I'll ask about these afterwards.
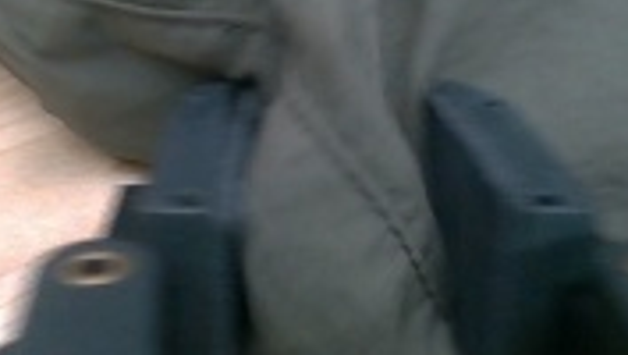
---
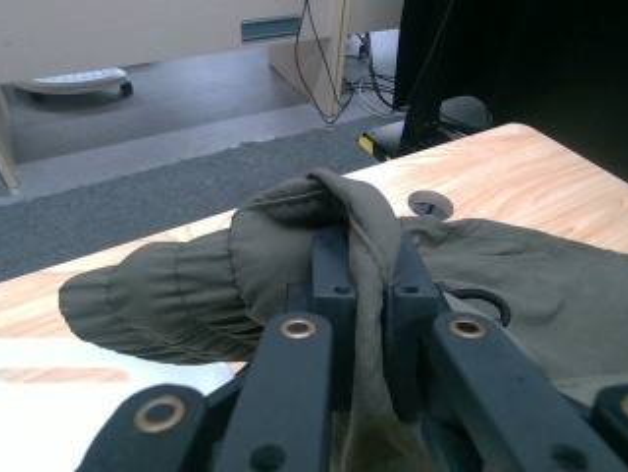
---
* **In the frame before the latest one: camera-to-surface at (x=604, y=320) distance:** 7.0 cm
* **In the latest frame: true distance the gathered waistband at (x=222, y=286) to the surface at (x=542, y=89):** 142.2 cm
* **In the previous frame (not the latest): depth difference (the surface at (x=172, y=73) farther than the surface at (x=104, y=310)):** 3.5 cm
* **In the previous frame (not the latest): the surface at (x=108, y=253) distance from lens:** 7.1 cm
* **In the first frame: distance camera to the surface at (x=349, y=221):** 8.7 cm
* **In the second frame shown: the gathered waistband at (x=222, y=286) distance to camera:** 12.6 cm
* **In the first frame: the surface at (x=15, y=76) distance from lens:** 10.7 cm
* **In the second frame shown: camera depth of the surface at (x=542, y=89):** 127.0 cm
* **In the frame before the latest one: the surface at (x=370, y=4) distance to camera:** 10.5 cm
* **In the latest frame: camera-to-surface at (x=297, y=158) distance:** 152.8 cm
